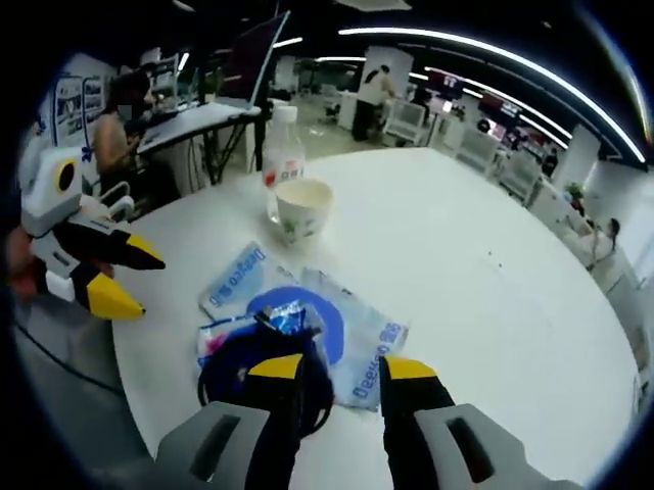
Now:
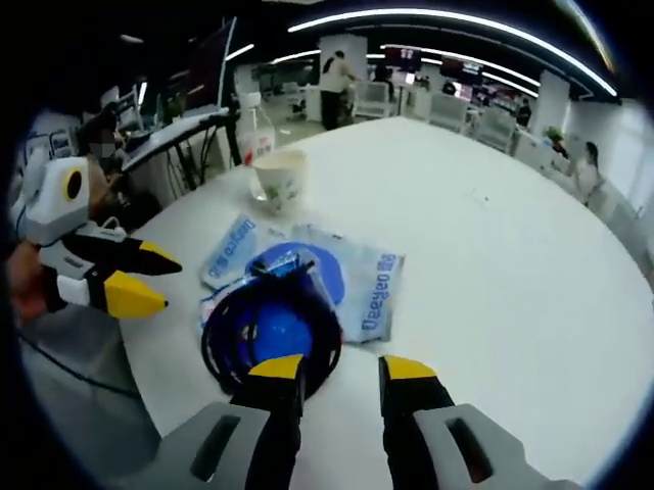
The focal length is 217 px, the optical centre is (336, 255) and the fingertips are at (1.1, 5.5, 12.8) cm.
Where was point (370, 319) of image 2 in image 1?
[363, 387]
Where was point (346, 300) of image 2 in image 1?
[344, 361]
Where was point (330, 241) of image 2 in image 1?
[339, 295]
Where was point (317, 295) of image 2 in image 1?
[317, 361]
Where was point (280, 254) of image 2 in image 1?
[286, 302]
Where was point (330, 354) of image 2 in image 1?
[319, 411]
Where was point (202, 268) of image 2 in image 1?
[204, 294]
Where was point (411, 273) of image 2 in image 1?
[412, 343]
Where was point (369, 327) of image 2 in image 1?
[360, 395]
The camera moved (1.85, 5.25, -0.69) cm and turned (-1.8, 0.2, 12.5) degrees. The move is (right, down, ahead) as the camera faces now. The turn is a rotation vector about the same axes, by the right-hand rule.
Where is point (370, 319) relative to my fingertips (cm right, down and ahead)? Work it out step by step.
Same point in image 1: (363, 387)
Lens distortion: too large to triangulate
Depth ≈ 18.1 cm
Right of the camera ≈ 2.9 cm
Down from the camera ≈ 5.5 cm
Offset = (right, down, depth) - fingertips = (2.9, 5.5, 18.1) - (1.1, 5.5, 12.8) = (1.8, 0.0, 5.3) cm
Between the fingers? no
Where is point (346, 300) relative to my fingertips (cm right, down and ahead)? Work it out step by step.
Same point in image 1: (344, 361)
Lens distortion: too large to triangulate
Depth ≈ 20.4 cm
Right of the camera = (x - centre x) * depth / focal length = (346 - 336) * 20.4 / 217 = 0.9 cm
Down from the camera = (y - centre y) * depth / focal length = (300 - 255) * 20.4 / 217 = 4.2 cm
Offset = (right, down, depth) - fingertips = (0.9, 4.2, 20.4) - (1.1, 5.5, 12.8) = (-0.2, -1.3, 7.6) cm
Between the fingers? no
